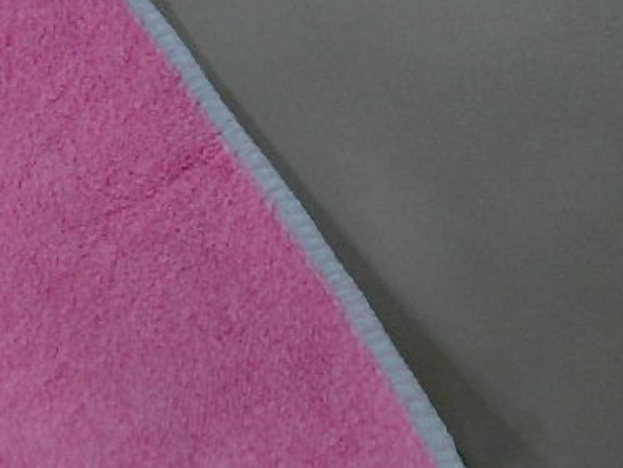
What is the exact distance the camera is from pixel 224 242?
0.693ft

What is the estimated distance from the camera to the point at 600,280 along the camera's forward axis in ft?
0.568

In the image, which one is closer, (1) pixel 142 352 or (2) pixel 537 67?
(2) pixel 537 67

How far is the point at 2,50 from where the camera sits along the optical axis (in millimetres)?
246

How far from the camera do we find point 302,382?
0.201 meters

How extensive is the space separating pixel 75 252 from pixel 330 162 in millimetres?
84

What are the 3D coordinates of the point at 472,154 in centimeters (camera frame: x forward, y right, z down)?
(18.6, 3.9, -2.0)

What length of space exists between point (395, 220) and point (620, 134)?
57 millimetres

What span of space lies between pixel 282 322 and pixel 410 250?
3.9cm

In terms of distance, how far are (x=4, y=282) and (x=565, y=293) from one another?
16.8 centimetres

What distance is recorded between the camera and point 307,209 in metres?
0.204

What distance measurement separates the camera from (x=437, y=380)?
189mm

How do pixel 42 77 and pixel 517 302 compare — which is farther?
pixel 42 77

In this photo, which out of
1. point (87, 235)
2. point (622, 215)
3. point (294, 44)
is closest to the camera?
point (622, 215)

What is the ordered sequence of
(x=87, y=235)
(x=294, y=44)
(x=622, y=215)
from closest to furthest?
(x=622, y=215)
(x=294, y=44)
(x=87, y=235)

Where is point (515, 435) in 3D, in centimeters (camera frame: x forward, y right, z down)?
(18.1, 4.8, 4.8)

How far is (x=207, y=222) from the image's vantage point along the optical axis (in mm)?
213

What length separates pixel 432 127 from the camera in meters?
0.190

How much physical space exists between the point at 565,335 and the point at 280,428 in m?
0.077

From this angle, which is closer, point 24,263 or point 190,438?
point 190,438

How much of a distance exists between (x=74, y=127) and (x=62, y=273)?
44 millimetres

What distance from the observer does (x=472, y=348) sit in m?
0.185

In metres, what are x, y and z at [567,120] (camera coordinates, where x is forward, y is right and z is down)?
(0.176, 0.060, -0.026)
